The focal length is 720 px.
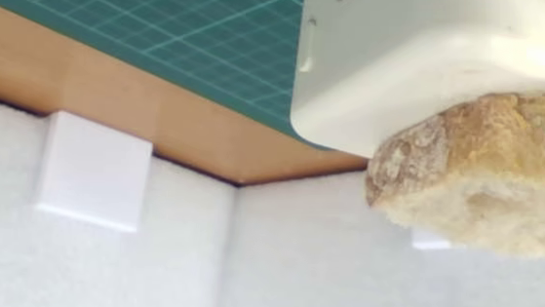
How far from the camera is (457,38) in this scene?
20.8 cm

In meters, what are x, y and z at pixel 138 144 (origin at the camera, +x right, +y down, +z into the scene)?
(-0.101, -0.007, 0.549)

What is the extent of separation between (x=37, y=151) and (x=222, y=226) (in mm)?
179

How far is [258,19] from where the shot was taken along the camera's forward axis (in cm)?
33.8

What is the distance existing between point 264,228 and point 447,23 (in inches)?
16.05

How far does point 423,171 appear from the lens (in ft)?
0.807

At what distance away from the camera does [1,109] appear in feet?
1.606

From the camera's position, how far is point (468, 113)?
0.234 meters

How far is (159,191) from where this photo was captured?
57.5 cm

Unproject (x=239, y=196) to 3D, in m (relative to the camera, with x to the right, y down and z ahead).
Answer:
(-0.029, 0.038, 0.636)

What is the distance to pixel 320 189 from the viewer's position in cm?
56.9

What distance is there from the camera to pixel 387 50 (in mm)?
229

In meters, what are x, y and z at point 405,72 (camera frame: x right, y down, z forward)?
(0.042, -0.026, 0.228)

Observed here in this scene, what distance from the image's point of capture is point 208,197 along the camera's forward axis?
61.4 centimetres

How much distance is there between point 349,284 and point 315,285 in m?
0.032

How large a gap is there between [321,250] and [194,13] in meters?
0.262
